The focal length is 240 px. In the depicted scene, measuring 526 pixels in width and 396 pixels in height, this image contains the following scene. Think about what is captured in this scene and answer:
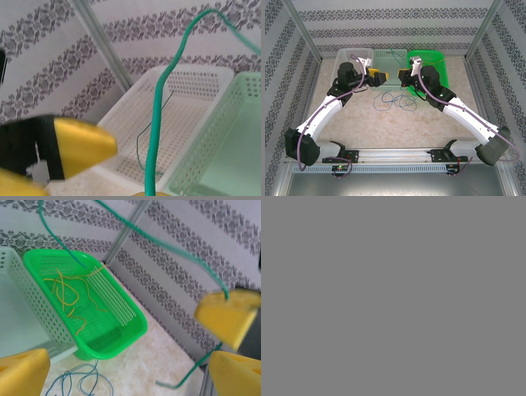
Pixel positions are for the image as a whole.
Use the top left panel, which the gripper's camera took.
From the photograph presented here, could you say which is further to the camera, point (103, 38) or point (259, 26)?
point (103, 38)

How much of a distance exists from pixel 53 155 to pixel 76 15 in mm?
640

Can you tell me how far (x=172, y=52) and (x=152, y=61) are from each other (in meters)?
0.097

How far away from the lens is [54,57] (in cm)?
74.1

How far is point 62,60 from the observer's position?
76.0 centimetres

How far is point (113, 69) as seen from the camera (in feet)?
2.901

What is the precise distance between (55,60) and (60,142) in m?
0.568

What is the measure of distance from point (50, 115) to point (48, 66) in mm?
539

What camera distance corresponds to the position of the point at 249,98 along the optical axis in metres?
0.561

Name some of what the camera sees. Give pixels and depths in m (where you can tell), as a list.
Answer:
- white basket (189,83): 0.637 m
- thin dark cable (137,144)
- green cable (156,117)

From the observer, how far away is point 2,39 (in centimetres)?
64.4

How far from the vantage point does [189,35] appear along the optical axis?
61.6 centimetres

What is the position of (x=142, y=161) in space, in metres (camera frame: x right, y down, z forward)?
(0.029, 0.155, 0.578)

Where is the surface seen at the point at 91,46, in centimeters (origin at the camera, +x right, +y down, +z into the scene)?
(-13.0, -17.2, 82.5)

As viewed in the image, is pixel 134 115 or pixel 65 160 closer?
pixel 65 160

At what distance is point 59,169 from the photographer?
0.225m

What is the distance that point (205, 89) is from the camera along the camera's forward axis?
0.609 metres
